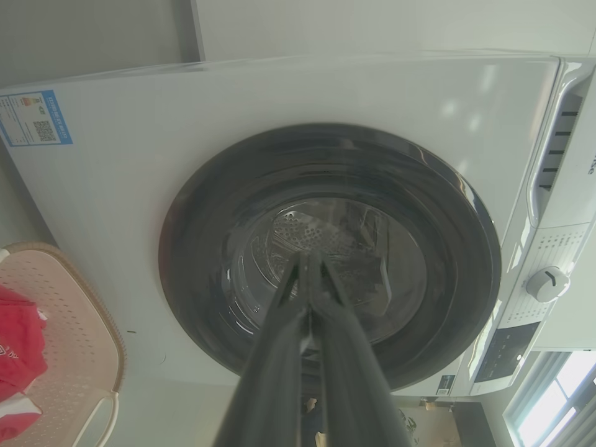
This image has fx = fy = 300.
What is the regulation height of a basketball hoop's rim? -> 10 feet (about 3.05 m)
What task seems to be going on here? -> The gripper seems to be doing a laundry task at the washing machine.
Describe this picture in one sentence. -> A gripper is in front of a white front-loading washing machine with a round dark door, seen sideways, with a pink basket holding red cloth nearby.
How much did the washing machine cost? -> Can't tell from the photo.
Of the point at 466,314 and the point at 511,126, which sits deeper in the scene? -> the point at 466,314
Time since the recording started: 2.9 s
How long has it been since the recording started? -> It has been 2.9 seconds since the recording started.
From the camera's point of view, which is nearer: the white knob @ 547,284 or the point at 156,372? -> the white knob @ 547,284
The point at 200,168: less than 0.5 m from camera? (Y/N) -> Y
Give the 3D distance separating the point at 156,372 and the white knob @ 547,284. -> 0.777 m
